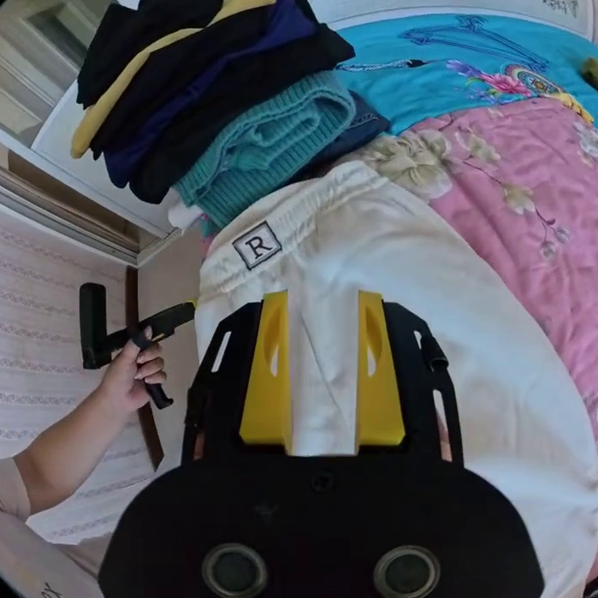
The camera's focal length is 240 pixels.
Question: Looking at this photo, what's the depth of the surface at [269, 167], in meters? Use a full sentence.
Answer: Seen from the camera, the surface at [269, 167] lies at a depth of 0.280 m.

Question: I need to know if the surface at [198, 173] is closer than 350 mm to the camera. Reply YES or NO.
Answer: YES

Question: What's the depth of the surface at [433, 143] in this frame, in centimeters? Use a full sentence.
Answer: From where the picture was taken, the surface at [433, 143] is about 29.2 cm away.

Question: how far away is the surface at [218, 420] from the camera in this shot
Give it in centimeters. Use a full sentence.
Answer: Relative to the camera, the surface at [218, 420] sits at a depth of 6.5 cm.

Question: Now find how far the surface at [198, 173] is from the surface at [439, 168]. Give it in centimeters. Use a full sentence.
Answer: distance from the surface at [439, 168] to the surface at [198, 173] is roughly 33.7 cm

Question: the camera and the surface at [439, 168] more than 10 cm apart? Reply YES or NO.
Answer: YES

